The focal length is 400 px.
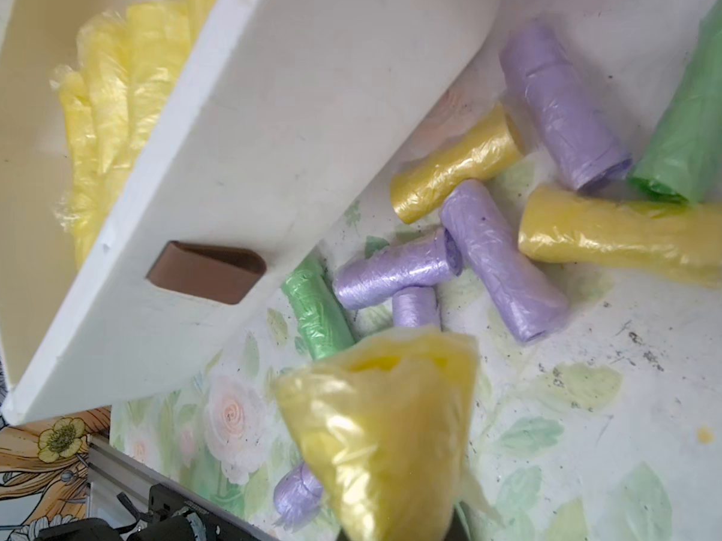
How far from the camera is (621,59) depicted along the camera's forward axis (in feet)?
0.799

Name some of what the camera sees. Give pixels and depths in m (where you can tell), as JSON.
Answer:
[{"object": "yellow roll", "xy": [382, 431]}, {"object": "green roll", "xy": [719, 82], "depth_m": 0.188}]

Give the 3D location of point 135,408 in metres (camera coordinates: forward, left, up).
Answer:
(0.592, 0.312, -0.183)

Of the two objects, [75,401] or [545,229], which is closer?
[75,401]

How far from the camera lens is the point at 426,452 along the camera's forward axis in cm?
7.3

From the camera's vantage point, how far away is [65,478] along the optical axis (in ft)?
2.199

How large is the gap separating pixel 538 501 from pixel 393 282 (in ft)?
0.561

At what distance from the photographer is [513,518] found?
0.854 ft

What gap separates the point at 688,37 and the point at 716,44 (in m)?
0.041

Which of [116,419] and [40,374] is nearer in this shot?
[40,374]

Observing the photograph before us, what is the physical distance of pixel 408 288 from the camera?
0.291 meters

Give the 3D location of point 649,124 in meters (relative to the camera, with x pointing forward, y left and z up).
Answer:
(0.231, -0.175, 0.082)

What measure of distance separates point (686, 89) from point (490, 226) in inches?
4.75

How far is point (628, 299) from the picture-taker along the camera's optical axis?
229 mm

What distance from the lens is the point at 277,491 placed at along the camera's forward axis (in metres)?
0.358

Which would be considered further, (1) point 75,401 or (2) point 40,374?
(1) point 75,401

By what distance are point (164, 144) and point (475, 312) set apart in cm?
22.8

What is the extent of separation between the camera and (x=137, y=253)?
0.139 m
